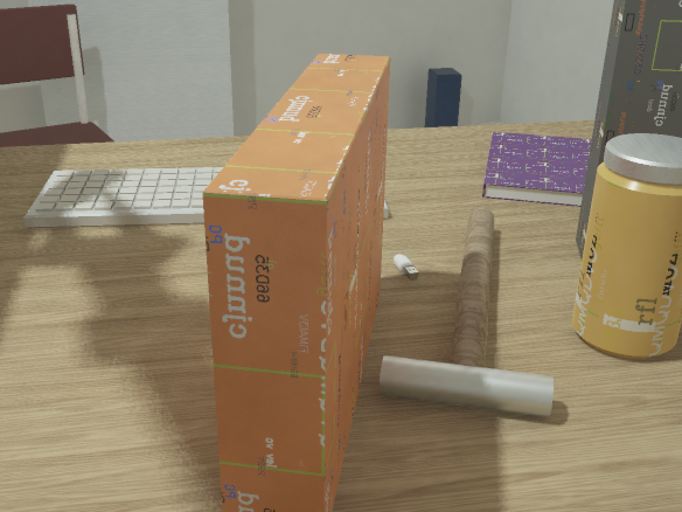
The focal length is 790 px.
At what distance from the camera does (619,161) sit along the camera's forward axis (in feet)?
1.756

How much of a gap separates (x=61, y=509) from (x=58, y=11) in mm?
2410

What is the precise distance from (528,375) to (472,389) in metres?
0.038

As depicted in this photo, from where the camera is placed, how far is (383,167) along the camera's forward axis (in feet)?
1.956

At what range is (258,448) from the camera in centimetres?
38.9

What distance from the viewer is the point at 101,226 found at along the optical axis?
0.778m

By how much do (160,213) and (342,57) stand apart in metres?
0.291

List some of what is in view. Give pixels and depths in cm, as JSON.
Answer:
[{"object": "hammer", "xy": [470, 347], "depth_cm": 54.5}, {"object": "book", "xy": [536, 168], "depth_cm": 90.2}, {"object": "plug", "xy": [405, 267], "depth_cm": 69.1}, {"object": "jar", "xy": [642, 243], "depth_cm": 53.9}]

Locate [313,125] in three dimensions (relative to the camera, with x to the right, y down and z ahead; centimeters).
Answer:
(-1.5, -6.9, 42.0)

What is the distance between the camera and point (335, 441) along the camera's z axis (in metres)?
0.428

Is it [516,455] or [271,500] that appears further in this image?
[516,455]

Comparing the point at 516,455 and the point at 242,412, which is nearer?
the point at 242,412

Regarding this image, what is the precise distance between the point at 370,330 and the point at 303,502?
214 millimetres

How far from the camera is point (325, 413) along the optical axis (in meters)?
0.376

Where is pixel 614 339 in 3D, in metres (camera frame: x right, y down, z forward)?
(0.197, 0.060, 0.576)

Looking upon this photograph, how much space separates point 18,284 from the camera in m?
0.668

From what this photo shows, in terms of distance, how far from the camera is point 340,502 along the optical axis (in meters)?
0.446
